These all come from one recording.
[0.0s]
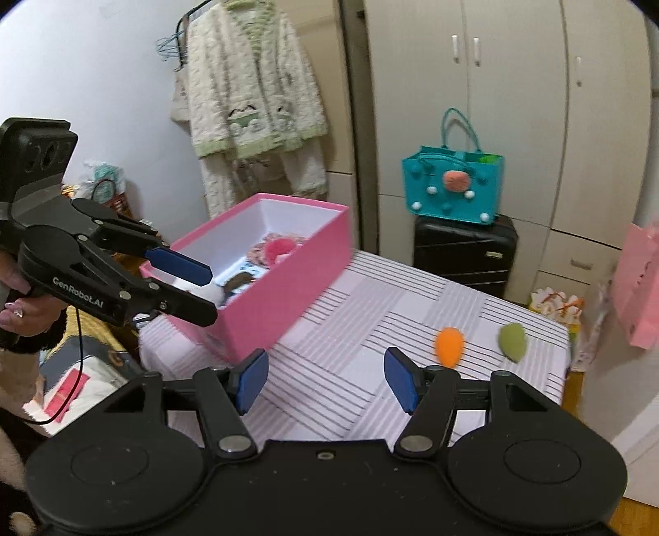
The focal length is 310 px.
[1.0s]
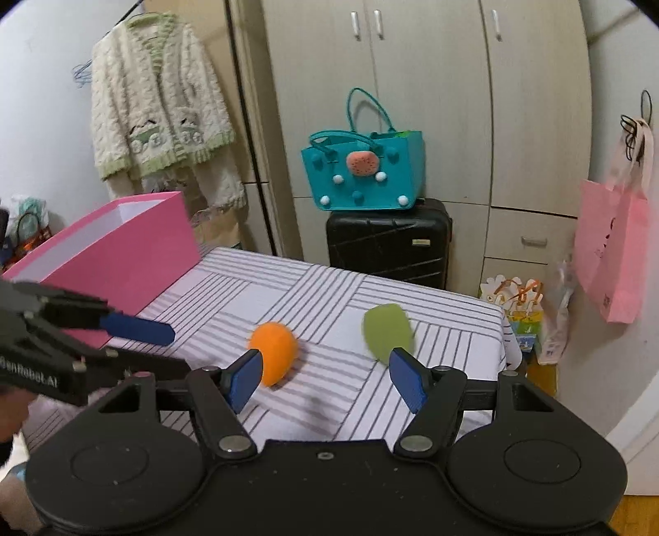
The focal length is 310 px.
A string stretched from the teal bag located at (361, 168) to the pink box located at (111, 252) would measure 61 cm.
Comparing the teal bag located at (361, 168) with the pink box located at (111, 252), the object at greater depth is the teal bag.
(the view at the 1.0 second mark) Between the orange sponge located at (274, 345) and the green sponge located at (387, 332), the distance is 8 cm.
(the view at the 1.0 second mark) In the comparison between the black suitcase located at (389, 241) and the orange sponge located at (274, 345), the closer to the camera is the orange sponge.
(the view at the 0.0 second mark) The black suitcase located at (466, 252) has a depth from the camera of 88 cm.
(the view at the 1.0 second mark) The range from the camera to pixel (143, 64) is 70 cm.
